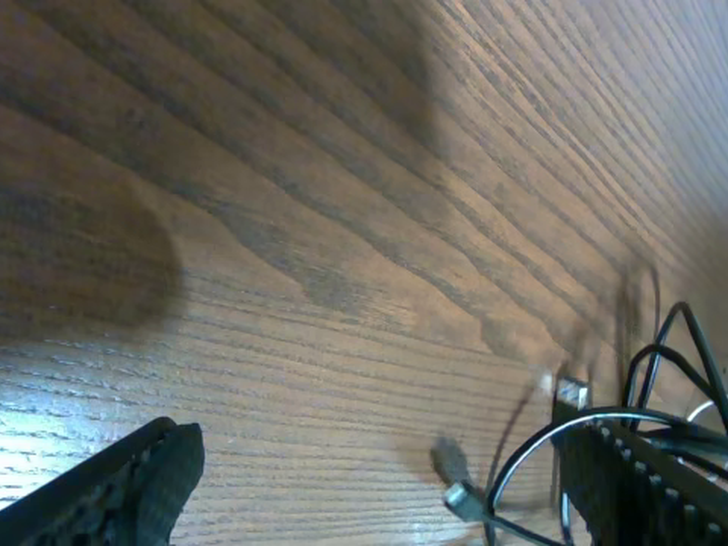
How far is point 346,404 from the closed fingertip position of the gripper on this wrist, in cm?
6.4

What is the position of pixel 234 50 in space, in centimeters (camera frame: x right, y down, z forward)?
(-2.9, -5.1, 11.3)

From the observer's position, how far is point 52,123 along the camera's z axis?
9.7cm

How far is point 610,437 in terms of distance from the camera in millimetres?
84

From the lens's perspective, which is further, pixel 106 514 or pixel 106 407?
pixel 106 407

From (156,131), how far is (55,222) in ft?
0.091

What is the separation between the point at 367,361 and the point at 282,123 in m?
0.078

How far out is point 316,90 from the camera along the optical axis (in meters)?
0.127

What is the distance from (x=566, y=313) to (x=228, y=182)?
16.6 cm

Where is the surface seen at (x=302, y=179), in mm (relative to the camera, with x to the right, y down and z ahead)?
(-16, -25, 131)

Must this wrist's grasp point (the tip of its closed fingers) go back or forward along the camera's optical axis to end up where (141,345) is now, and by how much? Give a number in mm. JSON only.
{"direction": "forward", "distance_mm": 22}

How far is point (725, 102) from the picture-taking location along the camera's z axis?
0.266 meters

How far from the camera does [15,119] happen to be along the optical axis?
94 millimetres

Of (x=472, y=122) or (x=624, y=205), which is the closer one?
(x=472, y=122)

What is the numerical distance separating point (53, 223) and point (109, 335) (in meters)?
0.027

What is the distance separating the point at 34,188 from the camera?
98mm

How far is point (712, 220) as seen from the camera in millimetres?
295

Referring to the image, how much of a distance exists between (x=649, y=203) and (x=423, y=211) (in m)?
0.153

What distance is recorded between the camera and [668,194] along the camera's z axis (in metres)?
0.252

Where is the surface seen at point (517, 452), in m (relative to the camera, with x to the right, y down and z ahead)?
(0.070, 0.082, 0.221)

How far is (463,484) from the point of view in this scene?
0.207 m

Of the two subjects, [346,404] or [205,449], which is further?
[346,404]

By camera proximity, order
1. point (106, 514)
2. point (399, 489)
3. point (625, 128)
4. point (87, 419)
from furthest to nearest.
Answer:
1. point (625, 128)
2. point (399, 489)
3. point (87, 419)
4. point (106, 514)

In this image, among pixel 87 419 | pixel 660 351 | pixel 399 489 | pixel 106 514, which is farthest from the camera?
pixel 660 351

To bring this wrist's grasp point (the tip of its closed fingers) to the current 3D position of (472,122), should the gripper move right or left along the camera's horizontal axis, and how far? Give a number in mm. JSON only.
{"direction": "right", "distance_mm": 32}

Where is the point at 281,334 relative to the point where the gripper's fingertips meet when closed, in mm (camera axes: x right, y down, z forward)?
(-26, -17, 43)

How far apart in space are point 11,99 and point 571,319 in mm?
216
